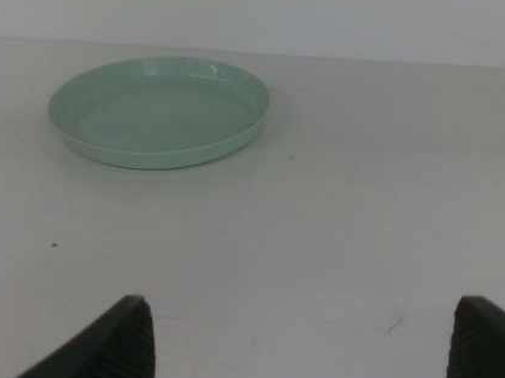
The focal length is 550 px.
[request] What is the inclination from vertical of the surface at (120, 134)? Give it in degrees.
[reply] 90 deg
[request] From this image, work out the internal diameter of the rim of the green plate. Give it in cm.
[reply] 17.0 cm
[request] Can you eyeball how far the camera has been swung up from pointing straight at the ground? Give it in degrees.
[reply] 54 deg
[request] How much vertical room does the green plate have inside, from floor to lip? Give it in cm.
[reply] 1.8 cm
